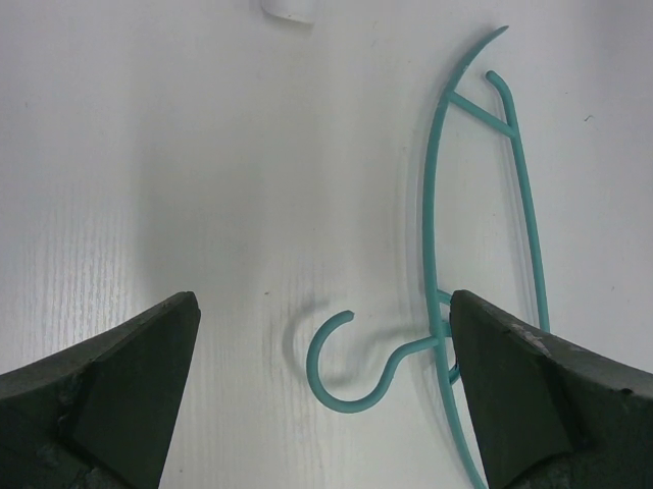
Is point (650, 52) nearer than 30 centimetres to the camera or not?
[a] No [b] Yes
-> a
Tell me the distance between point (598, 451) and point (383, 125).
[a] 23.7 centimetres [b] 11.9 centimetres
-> a
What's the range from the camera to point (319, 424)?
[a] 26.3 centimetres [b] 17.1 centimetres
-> a
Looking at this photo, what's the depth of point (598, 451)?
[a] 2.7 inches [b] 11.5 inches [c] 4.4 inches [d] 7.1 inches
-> a
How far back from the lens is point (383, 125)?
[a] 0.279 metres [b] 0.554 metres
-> a
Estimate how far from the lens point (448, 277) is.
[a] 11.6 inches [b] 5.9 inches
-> a
